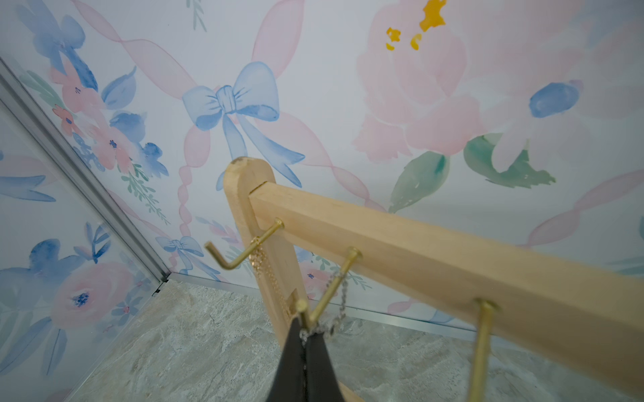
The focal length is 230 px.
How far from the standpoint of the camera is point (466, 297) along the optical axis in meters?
0.066

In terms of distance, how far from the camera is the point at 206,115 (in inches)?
12.01

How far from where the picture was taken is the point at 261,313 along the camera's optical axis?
464mm

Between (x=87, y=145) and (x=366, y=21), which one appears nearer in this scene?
(x=366, y=21)

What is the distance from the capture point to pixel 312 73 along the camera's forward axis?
0.779ft

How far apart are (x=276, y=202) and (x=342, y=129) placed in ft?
0.596

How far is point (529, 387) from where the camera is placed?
0.989 ft

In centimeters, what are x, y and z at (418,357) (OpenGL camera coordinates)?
(17.4, -22.8, -35.1)

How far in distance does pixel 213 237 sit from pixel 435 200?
16.05 inches

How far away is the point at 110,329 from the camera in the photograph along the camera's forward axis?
1.751 ft

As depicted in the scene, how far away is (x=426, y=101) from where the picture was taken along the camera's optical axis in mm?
220

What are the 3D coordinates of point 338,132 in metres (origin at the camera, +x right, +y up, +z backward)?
(0.036, 0.076, -0.265)

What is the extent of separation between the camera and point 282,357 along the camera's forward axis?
0.234 feet

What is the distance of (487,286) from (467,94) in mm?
210

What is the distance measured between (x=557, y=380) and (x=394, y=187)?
33.1cm

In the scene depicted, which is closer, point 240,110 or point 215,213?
point 240,110

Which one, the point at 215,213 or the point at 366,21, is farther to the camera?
the point at 215,213
